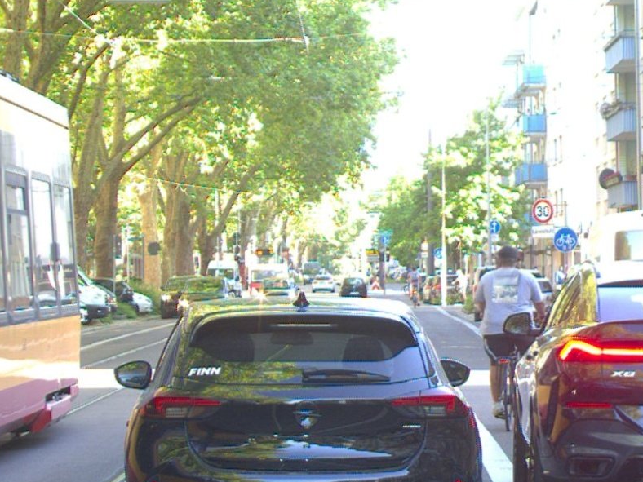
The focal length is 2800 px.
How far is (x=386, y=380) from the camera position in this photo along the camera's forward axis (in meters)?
12.7

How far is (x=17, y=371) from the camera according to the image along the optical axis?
2184 cm

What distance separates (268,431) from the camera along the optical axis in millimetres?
12647

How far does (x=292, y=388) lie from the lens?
12.6 meters

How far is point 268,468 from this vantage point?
12602 mm

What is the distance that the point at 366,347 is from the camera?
13039 millimetres

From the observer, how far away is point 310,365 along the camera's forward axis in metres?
12.8

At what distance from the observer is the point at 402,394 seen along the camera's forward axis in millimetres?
12730
